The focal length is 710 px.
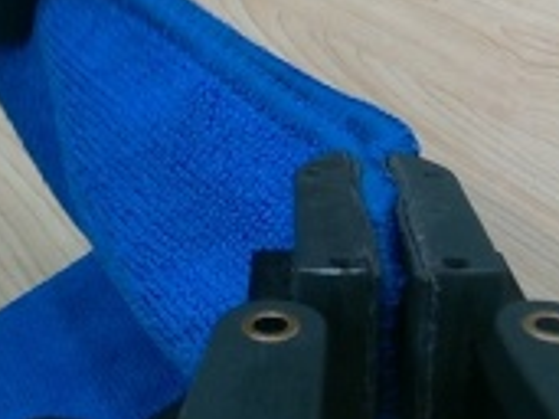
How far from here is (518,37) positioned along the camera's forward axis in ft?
0.962

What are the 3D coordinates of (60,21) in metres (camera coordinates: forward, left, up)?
(0.157, 0.049, 0.042)

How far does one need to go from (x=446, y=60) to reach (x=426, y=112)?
0.110 feet

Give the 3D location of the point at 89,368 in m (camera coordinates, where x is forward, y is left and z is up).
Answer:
(0.211, 0.055, -0.046)

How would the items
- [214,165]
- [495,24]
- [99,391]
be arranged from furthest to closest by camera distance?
1. [495,24]
2. [99,391]
3. [214,165]

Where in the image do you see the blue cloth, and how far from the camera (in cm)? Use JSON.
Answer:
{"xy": [155, 152], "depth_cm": 13.2}

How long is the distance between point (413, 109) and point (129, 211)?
168 millimetres

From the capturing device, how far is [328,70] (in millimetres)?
301

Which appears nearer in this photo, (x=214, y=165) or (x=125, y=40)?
(x=214, y=165)

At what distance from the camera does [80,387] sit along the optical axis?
20.6cm

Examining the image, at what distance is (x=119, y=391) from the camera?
20.4cm

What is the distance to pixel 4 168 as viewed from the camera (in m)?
0.301

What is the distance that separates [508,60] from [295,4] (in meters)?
0.110

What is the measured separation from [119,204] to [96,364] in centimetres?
9.2

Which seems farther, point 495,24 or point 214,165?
point 495,24

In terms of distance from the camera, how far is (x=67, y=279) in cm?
23.5

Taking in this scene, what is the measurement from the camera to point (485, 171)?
0.248 metres

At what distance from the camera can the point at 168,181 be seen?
0.417 ft
